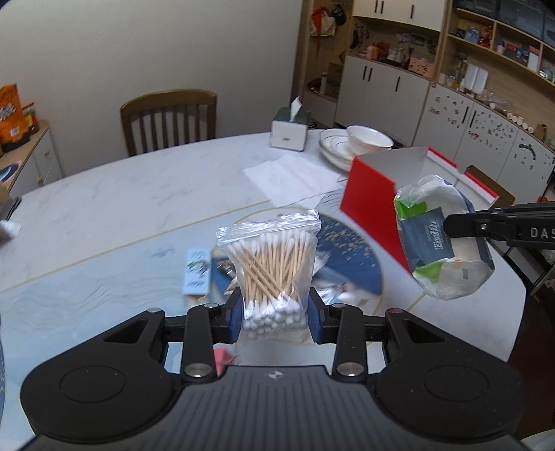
| pixel [472, 104] camera distance | 1333 mm |
| sensor-to-pixel [460, 214] distance | 170 mm |
| distance from camera to pixel [407, 161] | 496 mm |
| range to pixel [91, 186] | 456 mm |
